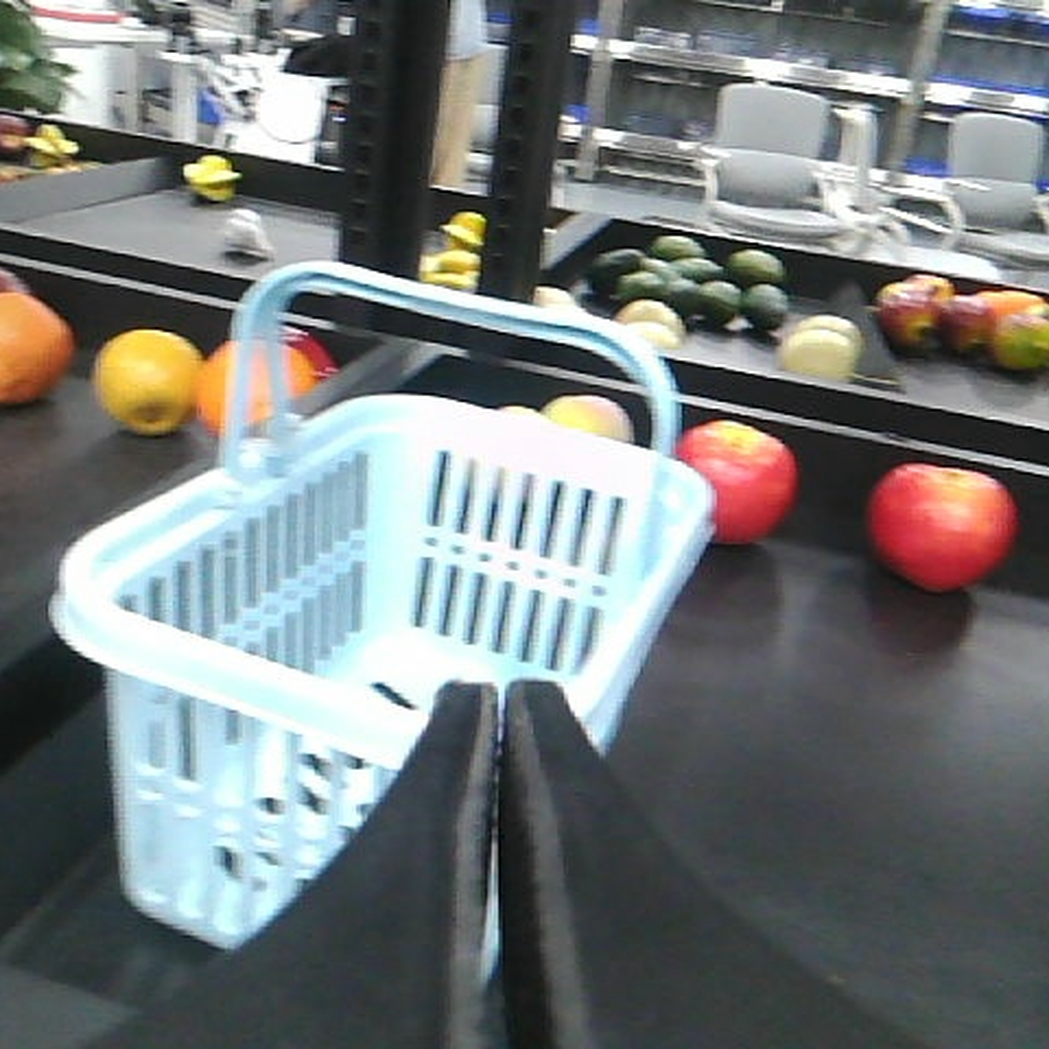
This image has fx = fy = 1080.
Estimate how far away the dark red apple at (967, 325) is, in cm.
144.6
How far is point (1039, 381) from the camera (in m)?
1.385
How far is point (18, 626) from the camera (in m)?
0.489
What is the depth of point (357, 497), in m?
0.580
